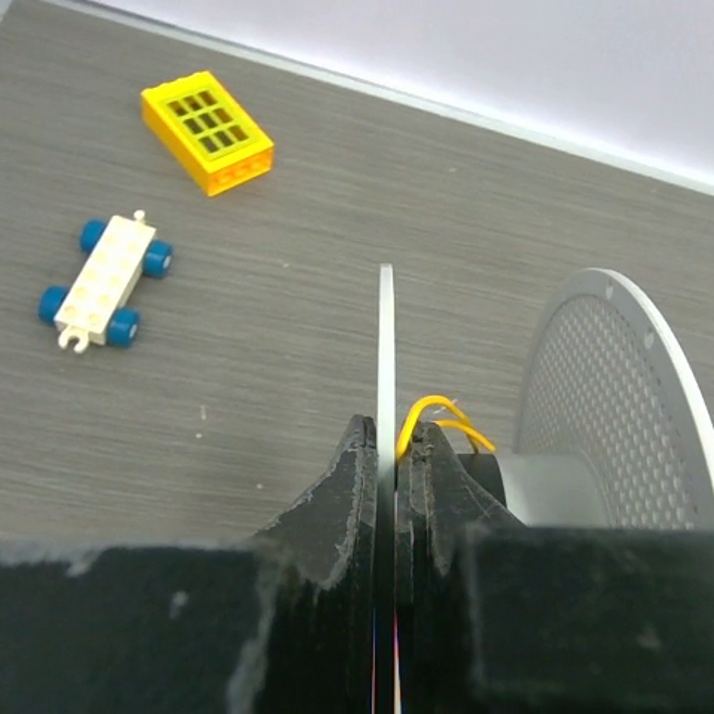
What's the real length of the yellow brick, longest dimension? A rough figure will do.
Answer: Approximately 10cm
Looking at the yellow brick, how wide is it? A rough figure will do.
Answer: Approximately 7cm
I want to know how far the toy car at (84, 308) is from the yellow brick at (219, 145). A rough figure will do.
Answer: Approximately 18cm
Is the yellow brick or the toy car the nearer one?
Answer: The toy car
